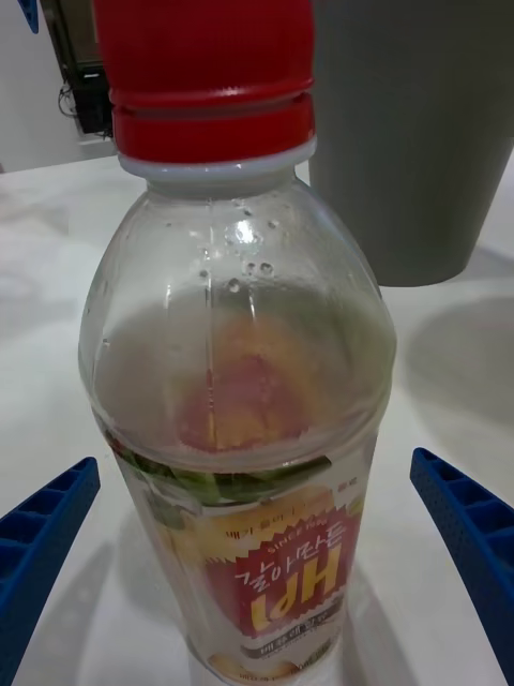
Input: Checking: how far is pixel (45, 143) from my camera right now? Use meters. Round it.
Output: That's 2.30 m.
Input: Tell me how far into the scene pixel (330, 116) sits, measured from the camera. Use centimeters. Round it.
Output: About 32 cm.
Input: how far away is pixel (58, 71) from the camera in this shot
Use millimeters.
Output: It's 2139 mm away.
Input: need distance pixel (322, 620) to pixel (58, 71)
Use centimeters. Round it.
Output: Somewhere around 271 cm.
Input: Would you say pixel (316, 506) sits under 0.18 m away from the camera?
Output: Yes
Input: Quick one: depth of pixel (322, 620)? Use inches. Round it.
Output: It's roughly 5 in from the lens.
